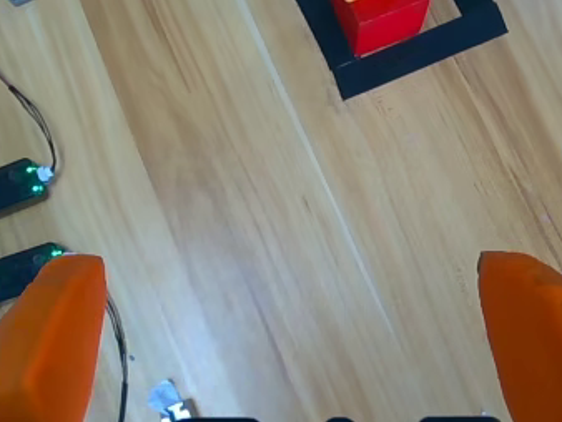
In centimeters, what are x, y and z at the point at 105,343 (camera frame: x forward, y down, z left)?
(35.6, 7.3, 9.7)

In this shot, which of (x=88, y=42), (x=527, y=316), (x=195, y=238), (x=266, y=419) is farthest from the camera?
(x=88, y=42)

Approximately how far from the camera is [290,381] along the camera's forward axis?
1.135 feet

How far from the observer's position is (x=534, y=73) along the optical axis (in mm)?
371

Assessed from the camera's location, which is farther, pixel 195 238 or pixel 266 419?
pixel 195 238

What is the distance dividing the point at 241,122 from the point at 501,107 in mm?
146

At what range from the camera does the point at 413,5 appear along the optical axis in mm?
343

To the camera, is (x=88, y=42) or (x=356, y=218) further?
(x=88, y=42)

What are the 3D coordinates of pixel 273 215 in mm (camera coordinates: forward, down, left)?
(364, 3, 4)

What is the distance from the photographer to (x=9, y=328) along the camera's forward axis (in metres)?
0.107

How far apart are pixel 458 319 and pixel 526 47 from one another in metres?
0.159

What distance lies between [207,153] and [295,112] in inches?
2.19

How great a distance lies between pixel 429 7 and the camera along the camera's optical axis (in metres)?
0.383

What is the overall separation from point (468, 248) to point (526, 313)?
23.8 centimetres

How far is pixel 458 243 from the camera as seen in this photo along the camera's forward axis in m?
0.355

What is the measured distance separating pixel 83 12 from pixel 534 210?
0.939 feet

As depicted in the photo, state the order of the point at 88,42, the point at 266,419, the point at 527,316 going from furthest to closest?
1. the point at 88,42
2. the point at 266,419
3. the point at 527,316

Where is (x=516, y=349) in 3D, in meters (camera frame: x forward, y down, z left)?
(0.127, 0.027, -0.046)

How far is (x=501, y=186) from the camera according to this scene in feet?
1.180

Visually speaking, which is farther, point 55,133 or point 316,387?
point 55,133

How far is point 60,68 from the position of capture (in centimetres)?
39.0

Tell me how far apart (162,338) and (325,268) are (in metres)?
0.097

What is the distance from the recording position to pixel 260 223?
0.364 m
